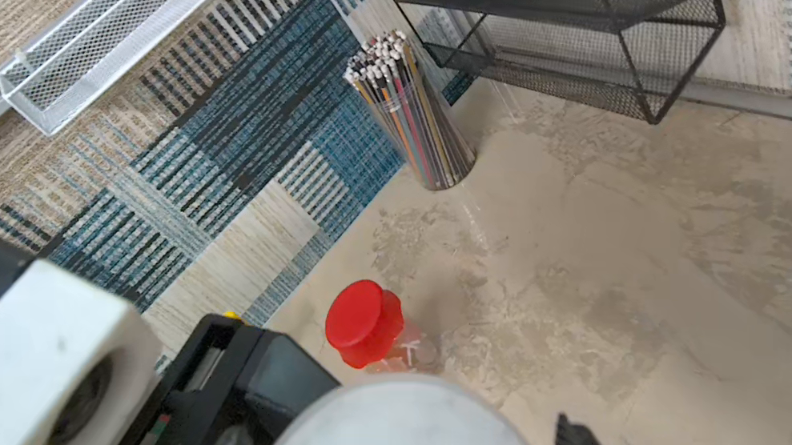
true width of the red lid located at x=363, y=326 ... 7.0 cm.
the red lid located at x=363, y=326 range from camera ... 47.9 cm.
